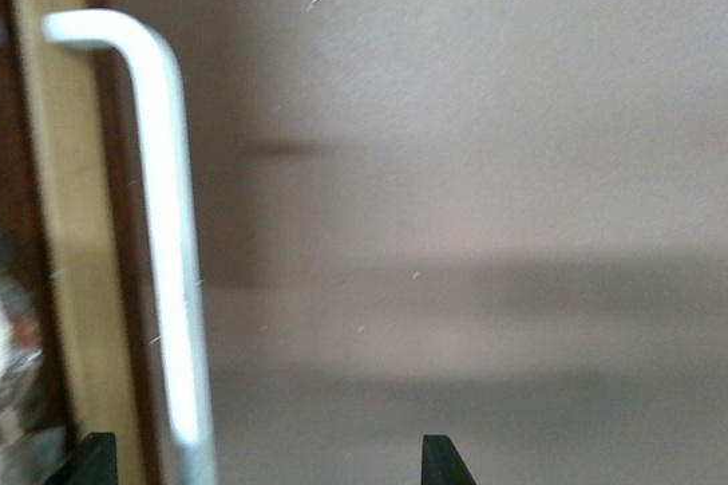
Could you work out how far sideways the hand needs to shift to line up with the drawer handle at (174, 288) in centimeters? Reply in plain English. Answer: To be in line with the drawer handle at (174, 288), the fingertips should slide 3cm left.
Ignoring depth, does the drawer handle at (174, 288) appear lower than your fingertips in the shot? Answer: No.
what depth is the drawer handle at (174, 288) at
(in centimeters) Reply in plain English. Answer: The drawer handle at (174, 288) lies at roughly 15cm from the camera.
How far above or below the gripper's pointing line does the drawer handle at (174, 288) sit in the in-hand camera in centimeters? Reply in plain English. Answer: Looking through the wrist camera, the vertical separation between the gripper's forward line and the drawer handle at (174, 288) is 5cm up.
